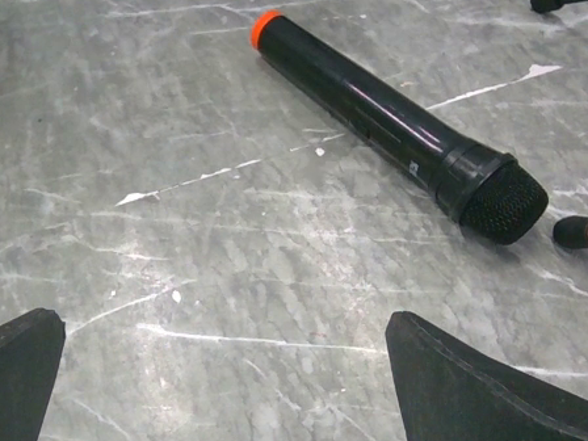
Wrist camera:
Euclidean distance, fingertips → the black microphone seen at x=491, y=197? Reply in plain English.
Answer: I'd put it at 0.230 metres.
